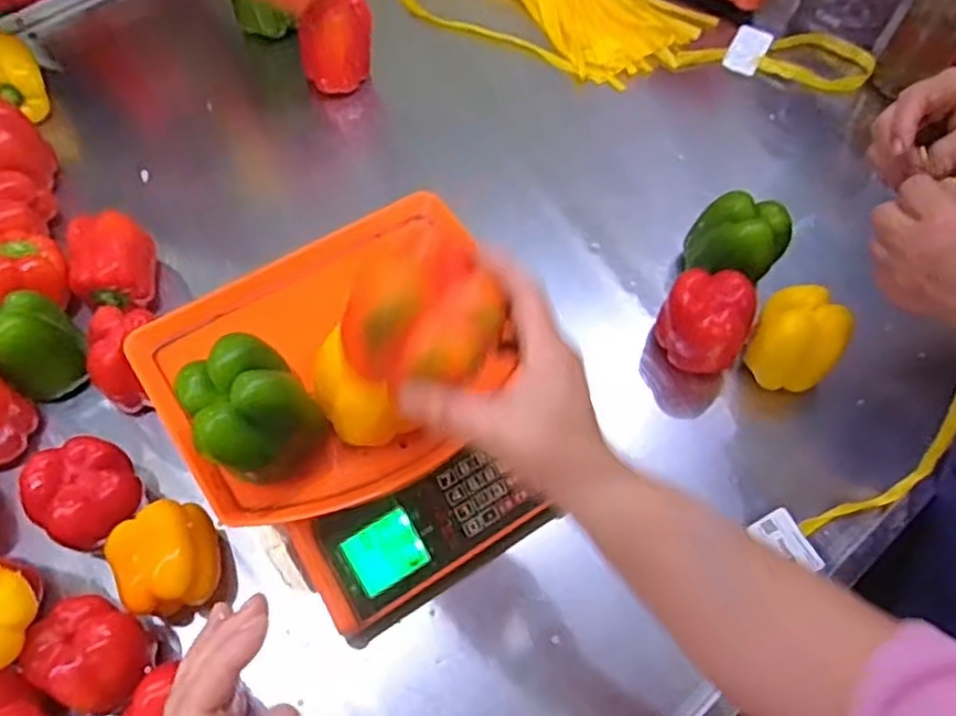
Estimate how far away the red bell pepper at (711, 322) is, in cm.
67.8
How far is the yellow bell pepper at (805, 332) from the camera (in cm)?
66.3
